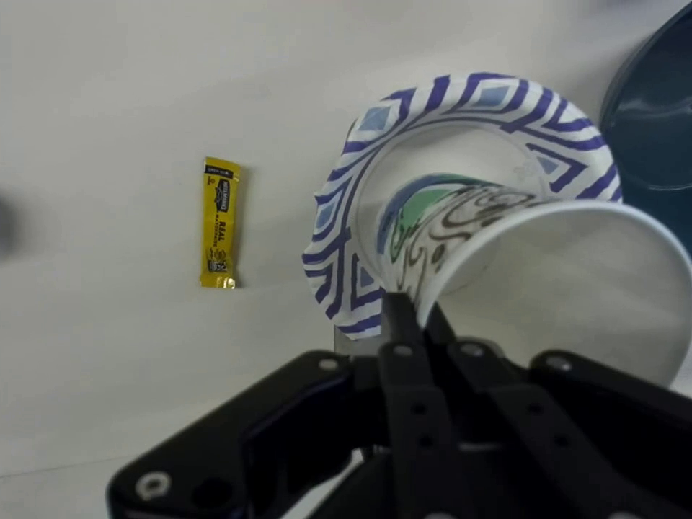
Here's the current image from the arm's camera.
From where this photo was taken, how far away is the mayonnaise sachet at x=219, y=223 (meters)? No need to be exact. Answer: 0.40 m
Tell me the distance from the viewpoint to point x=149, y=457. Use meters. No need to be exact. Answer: 0.09 m
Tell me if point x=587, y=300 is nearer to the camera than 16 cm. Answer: No
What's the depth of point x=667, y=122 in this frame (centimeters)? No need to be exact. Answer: 38 cm
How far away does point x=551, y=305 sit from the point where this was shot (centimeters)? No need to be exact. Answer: 22 cm
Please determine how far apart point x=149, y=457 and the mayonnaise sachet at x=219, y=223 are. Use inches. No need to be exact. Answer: 13 in
